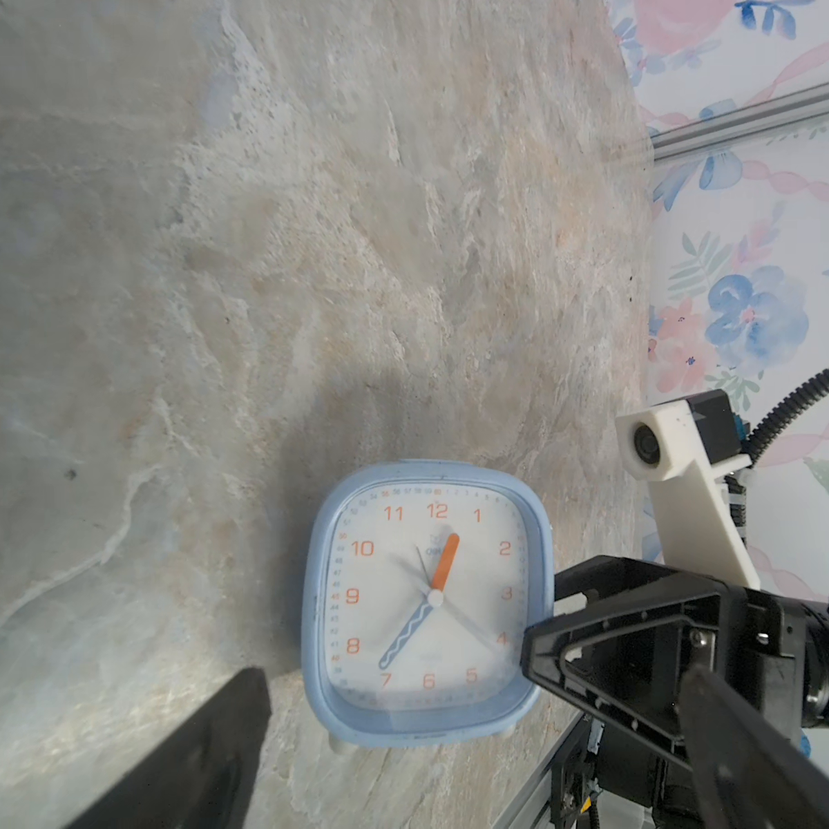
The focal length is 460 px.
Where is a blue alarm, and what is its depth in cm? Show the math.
Position in the image: (428, 559)
Edge pixels: (303, 601), (551, 607)
Size in the image = √((551 - 303)² + (607 - 601)²) = 248 px
Physical size ≈ 9.0 cm
Depth = focal length × physical size / size in the image = 460 × 9.0 / 248 = 16.7 cm
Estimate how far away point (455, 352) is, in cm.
27.4
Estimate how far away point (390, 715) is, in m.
0.159
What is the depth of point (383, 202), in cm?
22.0
